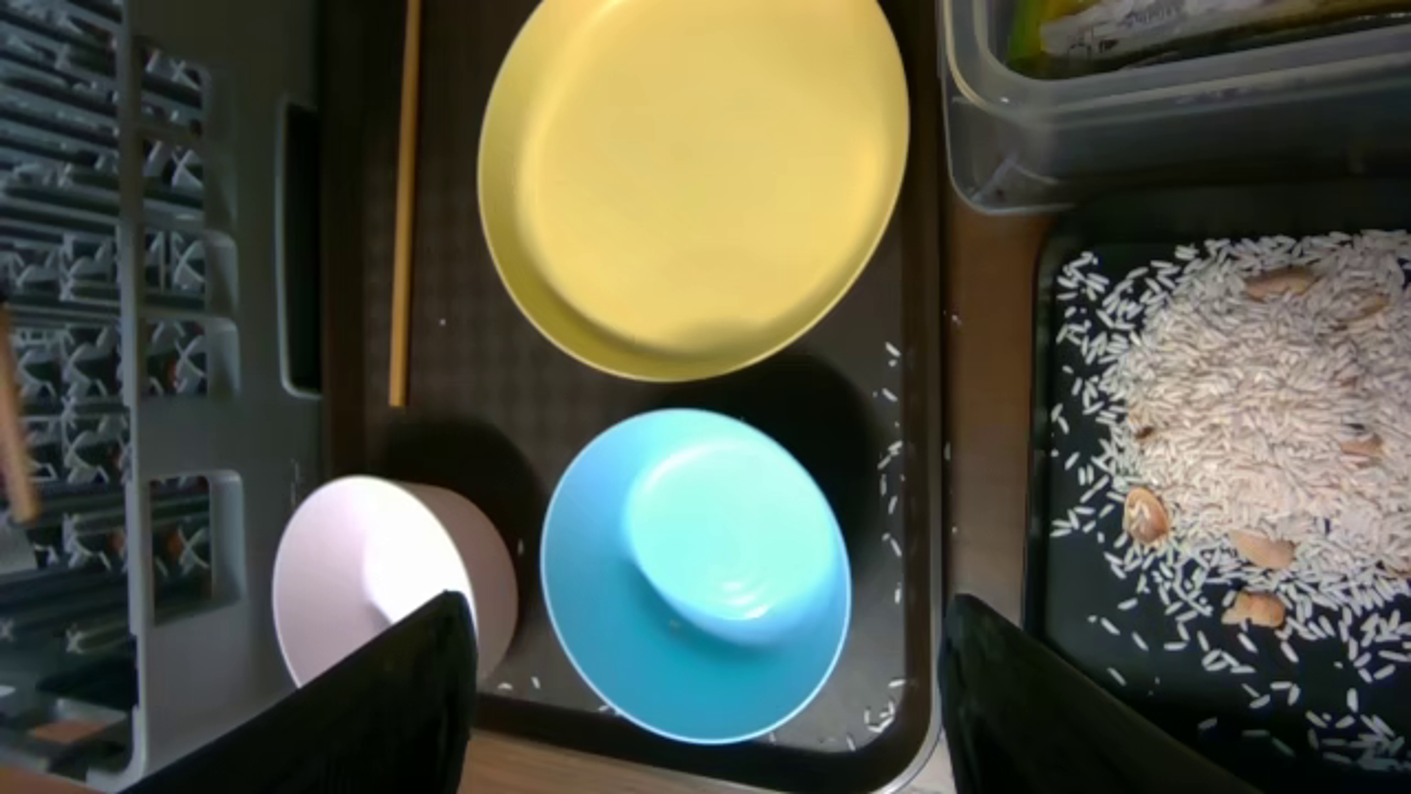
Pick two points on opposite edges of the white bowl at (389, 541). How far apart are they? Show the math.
Physical size ≈ 11.4 cm
Opposite edges: (275, 582), (513, 574)
Size in the image = √((513 − 275)² + (582 − 574)²) = 238 px
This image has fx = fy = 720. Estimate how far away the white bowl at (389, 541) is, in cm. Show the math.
Depth = focal length × physical size ÷ size in the image = 720 × 11.4 ÷ 238 = 34.5 cm
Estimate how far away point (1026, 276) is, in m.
0.255
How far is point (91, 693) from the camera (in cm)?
38.3
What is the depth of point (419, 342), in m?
0.358
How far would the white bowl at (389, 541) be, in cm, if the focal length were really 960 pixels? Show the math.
Depth = focal length × physical size ÷ size in the image = 960 × 11.4 ÷ 238 = 46.0 cm
